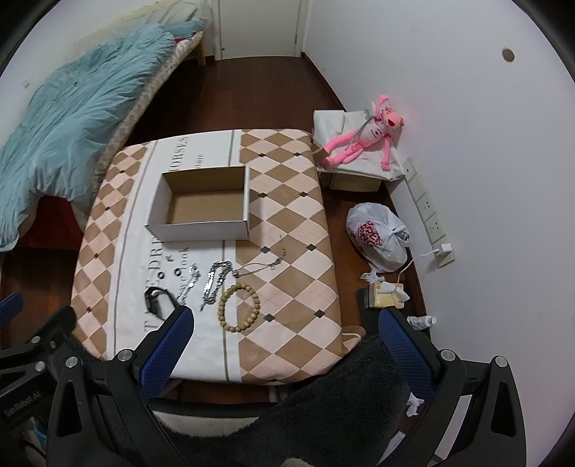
The depth offset of the black watch @ column 153, row 301 relative to point column 417, row 361 is 0.272 m.
The depth offset of the power strip @ column 427, row 212 relative to the checked table @ column 288, row 223 is 0.276 m.
The depth offset of the pink plush toy @ column 363, row 139 relative to the white plastic bag @ column 377, row 235 is 0.116 m.
The depth offset of point column 175, row 92 relative to point column 109, row 198 is 0.950 m.
The depth offset of point column 136, row 246 relative to point column 219, row 417 is 0.090 m.
The vector from point column 219, row 417 to point column 175, row 92 has a length of 2.075 m.
The distance separating the white plastic bag @ column 377, row 235 and the pink plush toy @ column 363, row 139 is roughly 0.440 m.
